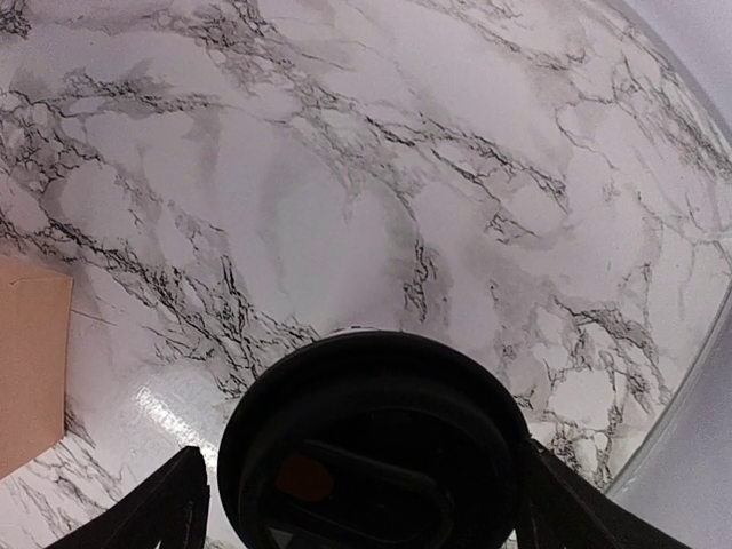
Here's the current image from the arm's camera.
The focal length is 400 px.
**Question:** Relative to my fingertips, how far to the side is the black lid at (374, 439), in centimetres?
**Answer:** 0.3 cm right

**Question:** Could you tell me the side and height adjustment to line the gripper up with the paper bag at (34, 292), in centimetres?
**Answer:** 16.8 cm left; 0.9 cm up

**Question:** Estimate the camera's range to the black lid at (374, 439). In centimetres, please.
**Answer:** 8.8 cm

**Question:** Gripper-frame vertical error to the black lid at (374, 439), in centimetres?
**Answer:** 1.3 cm up

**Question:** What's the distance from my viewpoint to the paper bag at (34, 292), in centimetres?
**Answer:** 15.8 cm

